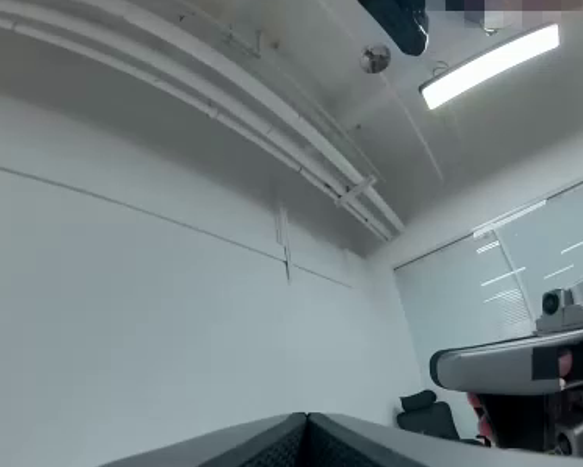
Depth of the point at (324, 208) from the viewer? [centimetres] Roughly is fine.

Approximately 224 centimetres

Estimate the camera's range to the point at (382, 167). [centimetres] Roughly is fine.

Approximately 255 centimetres

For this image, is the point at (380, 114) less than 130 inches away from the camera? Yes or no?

Yes

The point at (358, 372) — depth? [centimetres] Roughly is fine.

Approximately 134 centimetres

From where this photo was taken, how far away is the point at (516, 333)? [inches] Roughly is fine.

Approximately 47 inches

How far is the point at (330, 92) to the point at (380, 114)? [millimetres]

Approximately 519 millimetres

